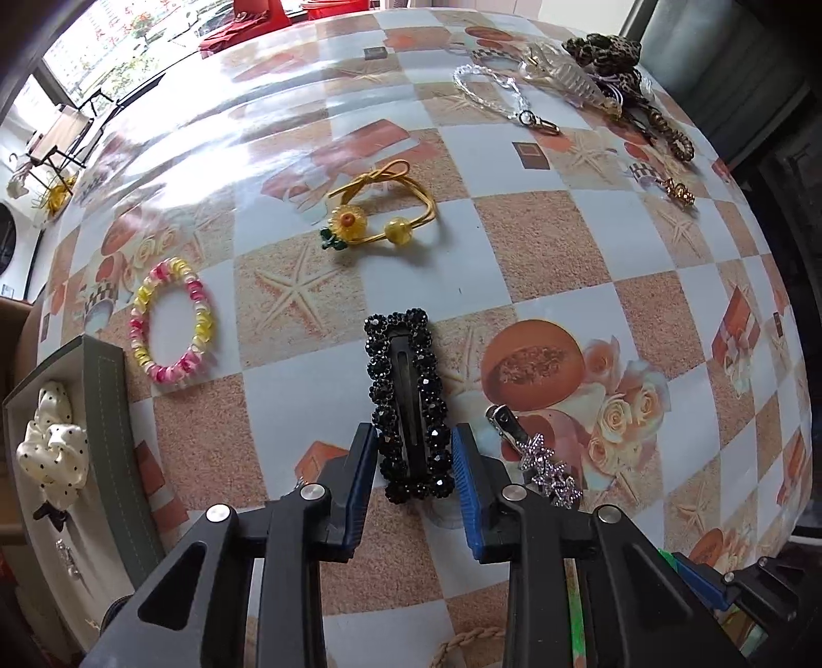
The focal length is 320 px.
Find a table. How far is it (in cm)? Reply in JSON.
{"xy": [539, 319], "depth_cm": 14.3}
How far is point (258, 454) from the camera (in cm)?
12.7
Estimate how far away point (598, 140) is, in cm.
17.4
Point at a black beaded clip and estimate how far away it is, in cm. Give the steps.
Location: (409, 406)
Edge pixels: (395, 312), (421, 498)
Apparent size = sqrt((421 - 395)**2 + (498 - 312)**2) = 188 px
True size ~ 7.9 cm
Distance from the camera = focal length * true size / apparent size = 320 * 7.9 / 188 = 13.4 cm
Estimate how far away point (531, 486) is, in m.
0.13
